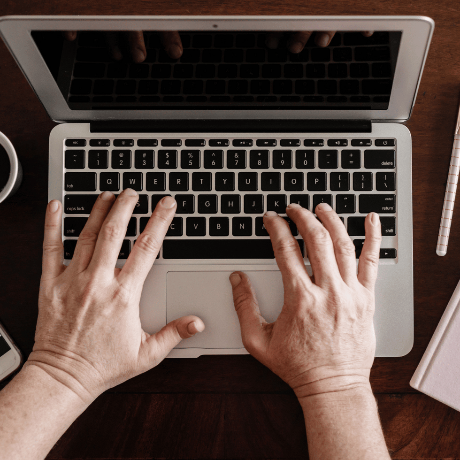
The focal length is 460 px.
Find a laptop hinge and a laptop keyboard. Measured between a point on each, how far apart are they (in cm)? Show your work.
Laptop hinge: at (233, 126), depth ≈ 38.6 cm
Laptop keyboard: at (232, 187), depth ≈ 38.1 cm
Gap across the image ≈ 5.1 cm
Depth gap = 38.6 - 38.1 = 0.5 cm
Distance = sqrt(gap across the image^2 + depth gap^2) = sqrt(5.1^2 + 0.5^2) = 5.1 cm
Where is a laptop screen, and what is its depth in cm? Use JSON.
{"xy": [222, 69], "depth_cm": 34.2}
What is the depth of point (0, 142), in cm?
37.3
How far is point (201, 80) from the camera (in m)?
0.351
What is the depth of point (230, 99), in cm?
36.5
